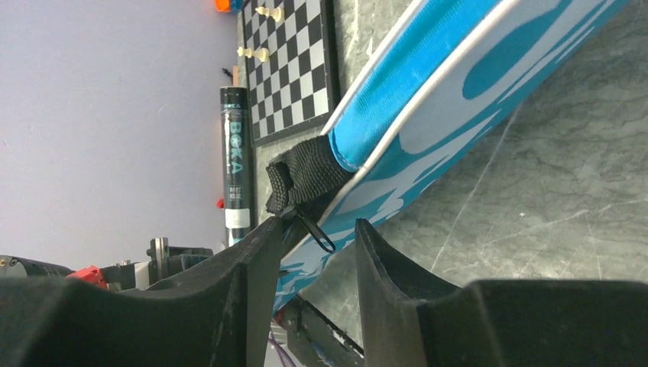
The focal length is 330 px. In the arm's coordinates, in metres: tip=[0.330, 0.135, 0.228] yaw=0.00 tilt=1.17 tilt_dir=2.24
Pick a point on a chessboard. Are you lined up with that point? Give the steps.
Chessboard: at (293, 82)
Where the gripper would land if lowered vertically: (544, 195)
Offset right in the image ≈ -0.376 m
Offset up in the image ≈ 0.159 m
Image right, in the arm's axes = (cos(yaw), sin(yaw)) = (cos(0.00), sin(0.00)) = (1.000, 0.000)
Image up, in the arm's axes = (-sin(yaw), cos(yaw)) = (0.000, 1.000)
Move = offset right × image right + offset up × image up = -0.376 × (1.000, 0.000) + 0.159 × (0.000, 1.000) = (-0.376, 0.159) m
Target = tip + move = (0.330, 0.135) + (-0.376, 0.159) = (-0.046, 0.294) m
Distance to move = √((-0.376)² + 0.159²) = 0.408 m
Lined up (within 0.02 m)? 0.408 ≥ 0.02, so no
